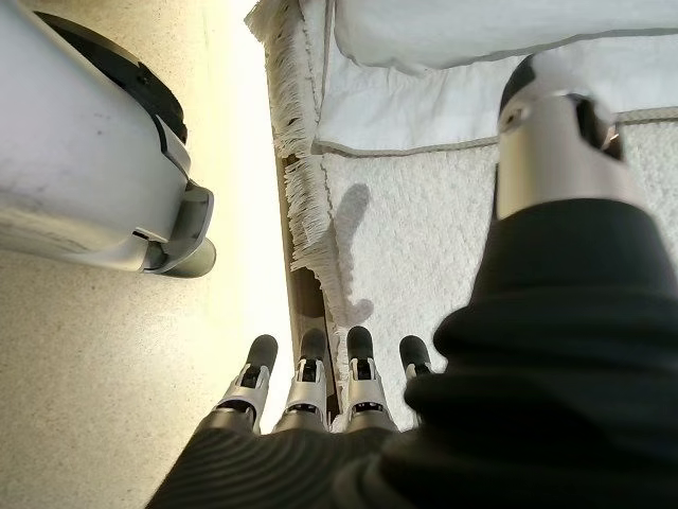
**Question:** How far back from the lens is the spot at pixel (235,47)? A rough figure will do.
**Answer:** 47 centimetres

**Question:** State how much farther from the camera the spot at pixel (74,321) is than the spot at pixel (367,312). A rough figure will do.
**Answer:** 14 centimetres

**Question:** At what distance from the camera does the spot at pixel (389,357) appear? A rough figure will do.
**Answer:** 23 centimetres

